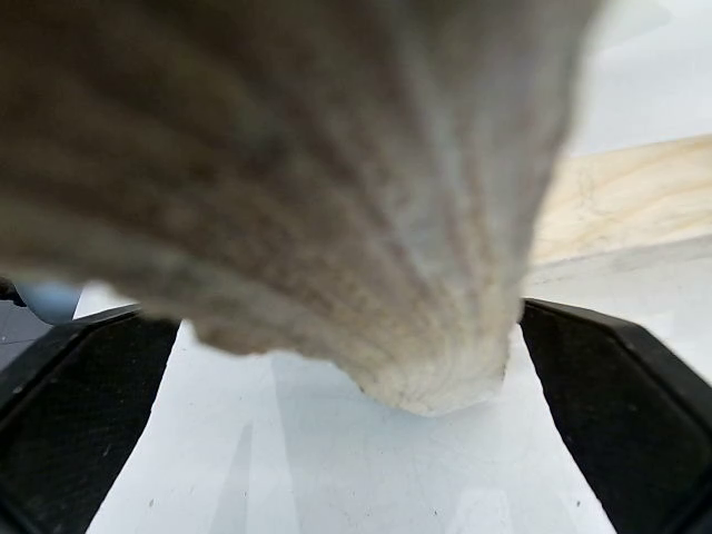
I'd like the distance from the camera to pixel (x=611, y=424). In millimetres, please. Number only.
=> 63
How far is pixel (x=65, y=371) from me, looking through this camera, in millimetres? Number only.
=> 59
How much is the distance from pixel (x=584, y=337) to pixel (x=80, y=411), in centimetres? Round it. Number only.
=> 10
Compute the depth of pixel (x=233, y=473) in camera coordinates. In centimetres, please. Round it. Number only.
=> 13
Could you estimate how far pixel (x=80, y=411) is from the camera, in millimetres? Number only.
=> 62
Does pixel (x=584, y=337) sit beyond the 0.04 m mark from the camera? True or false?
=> True.
